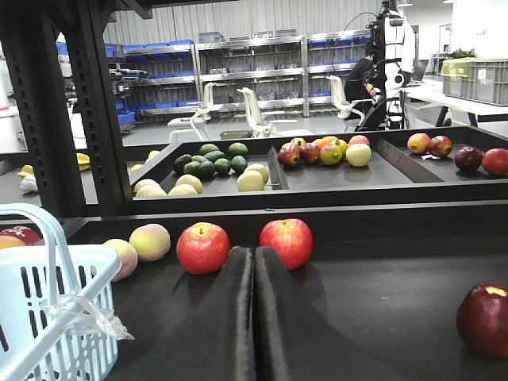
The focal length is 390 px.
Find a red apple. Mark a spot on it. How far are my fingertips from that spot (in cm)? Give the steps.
Where the fingertips would meet: pixel (251, 277), depth: about 12.0 cm
Red apple: pixel (203, 246), depth: about 69.6 cm
Ahead = object depth - fingertip depth = 69.6 - 12.0 = 57.6 cm
Right of the fingertips: about -8.5 cm
Down from the fingertips: about 8.9 cm
Straight-line distance = sqrt(ahead^2 + right^2 + down^2) = sqrt(57.6^2 + (-8.5)^2 + 8.9^2) = 58.9 cm
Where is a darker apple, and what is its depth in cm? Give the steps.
Pixel: (440, 146)
Edges: (439, 136), (439, 156)
Span in pixels = 156 - 136 = 20 px
Real span: about 7.1 cm
Depth = focal length * real span / span in pixels = 390 * 7.1 / 20 = 138.4 cm
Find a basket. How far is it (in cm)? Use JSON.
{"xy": [41, 351], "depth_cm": 34.1}
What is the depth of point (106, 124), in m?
0.843
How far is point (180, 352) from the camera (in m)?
0.065
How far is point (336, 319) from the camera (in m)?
0.575
